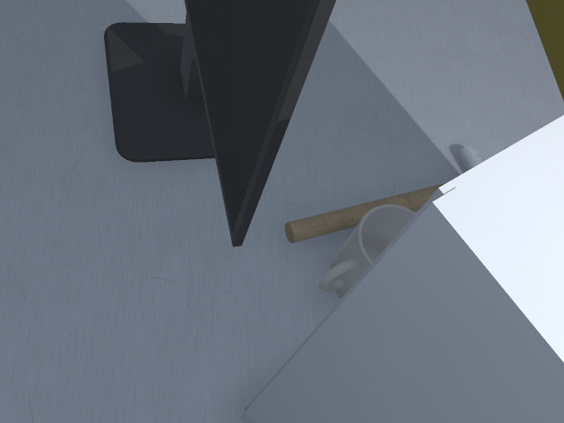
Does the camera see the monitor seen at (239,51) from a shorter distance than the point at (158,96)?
yes
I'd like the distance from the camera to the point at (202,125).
726 millimetres
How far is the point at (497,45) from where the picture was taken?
952 millimetres
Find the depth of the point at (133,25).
780 millimetres
